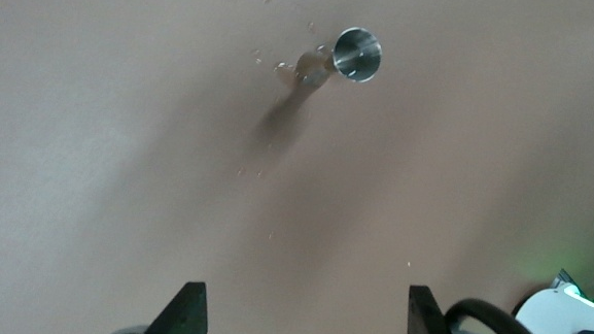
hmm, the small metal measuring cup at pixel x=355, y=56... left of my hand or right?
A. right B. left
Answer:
A. right
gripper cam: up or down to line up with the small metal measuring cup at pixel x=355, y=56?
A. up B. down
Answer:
A. up
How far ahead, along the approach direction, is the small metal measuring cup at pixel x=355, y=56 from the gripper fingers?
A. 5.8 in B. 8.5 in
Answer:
B. 8.5 in
